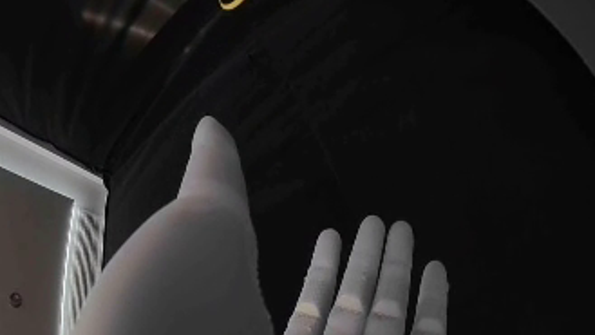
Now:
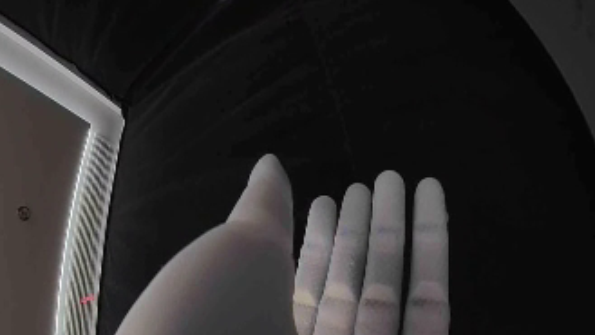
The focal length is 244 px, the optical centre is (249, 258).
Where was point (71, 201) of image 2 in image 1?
[62, 282]
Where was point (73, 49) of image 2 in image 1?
[48, 128]
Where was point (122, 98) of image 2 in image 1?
[102, 169]
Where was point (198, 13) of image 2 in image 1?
[163, 70]
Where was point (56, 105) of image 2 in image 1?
[38, 187]
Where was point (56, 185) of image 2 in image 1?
[46, 267]
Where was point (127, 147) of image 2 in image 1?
[112, 217]
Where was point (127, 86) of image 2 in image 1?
[105, 155]
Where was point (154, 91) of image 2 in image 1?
[132, 156]
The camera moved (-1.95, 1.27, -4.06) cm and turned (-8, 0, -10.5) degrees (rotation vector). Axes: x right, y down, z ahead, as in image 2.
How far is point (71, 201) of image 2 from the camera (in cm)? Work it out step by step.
Match in image 1: (62, 282)
Lens distortion: too large to triangulate
Depth ≈ 121.5 cm
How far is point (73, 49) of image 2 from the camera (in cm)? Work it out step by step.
Match in image 1: (48, 128)
Lens distortion: too large to triangulate
Depth ≈ 109.3 cm
